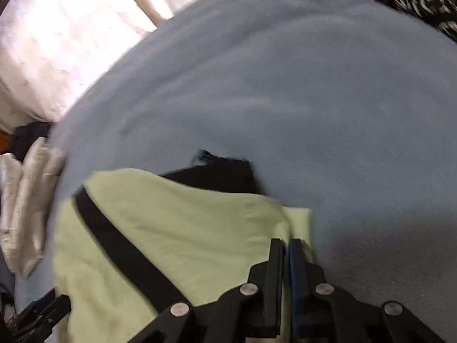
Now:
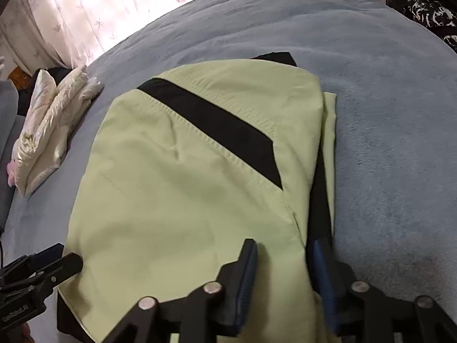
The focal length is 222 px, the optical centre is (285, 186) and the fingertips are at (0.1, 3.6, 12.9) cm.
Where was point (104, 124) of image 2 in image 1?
[56, 245]
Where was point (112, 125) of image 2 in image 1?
[62, 250]
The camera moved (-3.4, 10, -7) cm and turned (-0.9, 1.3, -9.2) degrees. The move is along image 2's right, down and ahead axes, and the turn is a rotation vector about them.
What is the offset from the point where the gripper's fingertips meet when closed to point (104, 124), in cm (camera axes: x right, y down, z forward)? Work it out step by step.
Match in image 1: (56, 245)
Lens distortion: too large to triangulate
Estimated depth ≈ 19.3 cm
Right of the camera ≈ -21.8 cm
Down from the camera ≈ -7.5 cm
From the fingertips = (right, down, depth) - fingertips = (-21.8, -7.5, 19.3) - (0.1, 3.6, 12.9) = (-21.9, -11.1, 6.4) cm
Between the fingers? no
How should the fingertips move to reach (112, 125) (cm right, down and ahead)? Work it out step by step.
Match in image 1: (62, 250)
Lens distortion: too large to triangulate
Estimated depth ≈ 18.9 cm
Right of the camera ≈ -19.6 cm
Down from the camera ≈ -7.0 cm
From the fingertips = (right, down, depth) - fingertips = (-19.6, -7.0, 18.9) - (0.1, 3.6, 12.9) = (-19.7, -10.6, 6.0) cm
Between the fingers? no
